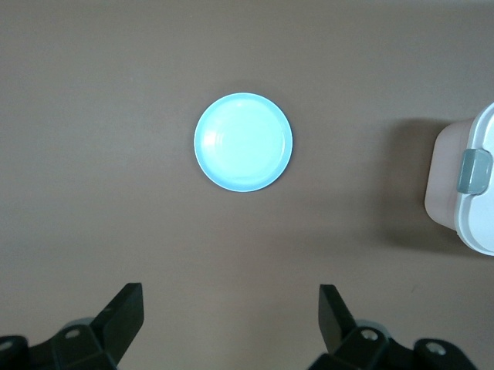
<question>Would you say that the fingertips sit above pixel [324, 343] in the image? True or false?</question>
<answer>True</answer>
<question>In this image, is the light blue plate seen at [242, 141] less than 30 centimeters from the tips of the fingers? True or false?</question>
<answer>False</answer>
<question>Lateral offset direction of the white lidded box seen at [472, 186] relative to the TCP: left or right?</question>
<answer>Right</answer>
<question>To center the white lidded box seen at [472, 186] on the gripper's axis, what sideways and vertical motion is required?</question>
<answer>0.332 meters right and 0.042 meters up</answer>
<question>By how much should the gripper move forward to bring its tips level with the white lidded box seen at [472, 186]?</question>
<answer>~0.269 meters</answer>
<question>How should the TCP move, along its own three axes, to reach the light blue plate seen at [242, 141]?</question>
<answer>0.004 meters left, 0.116 meters up and 0.425 meters forward</answer>
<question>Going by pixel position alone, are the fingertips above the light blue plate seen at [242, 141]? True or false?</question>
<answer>False</answer>
